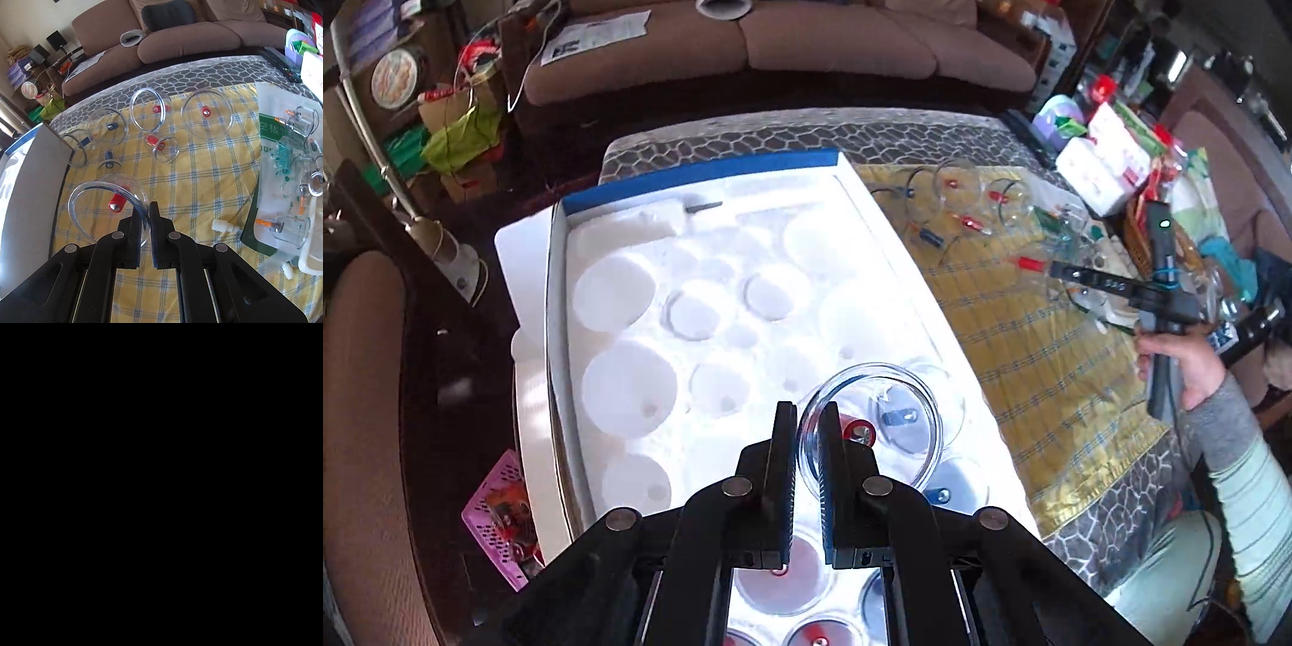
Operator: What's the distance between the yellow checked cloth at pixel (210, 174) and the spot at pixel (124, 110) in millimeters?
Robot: 241 millimetres
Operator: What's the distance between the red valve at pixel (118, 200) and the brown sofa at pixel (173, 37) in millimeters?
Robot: 936 millimetres
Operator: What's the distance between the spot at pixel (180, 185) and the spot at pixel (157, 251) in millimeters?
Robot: 133 millimetres
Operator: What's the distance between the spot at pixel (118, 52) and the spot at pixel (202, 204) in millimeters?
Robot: 1013 millimetres
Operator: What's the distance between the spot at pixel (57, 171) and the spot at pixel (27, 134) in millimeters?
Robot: 133 millimetres
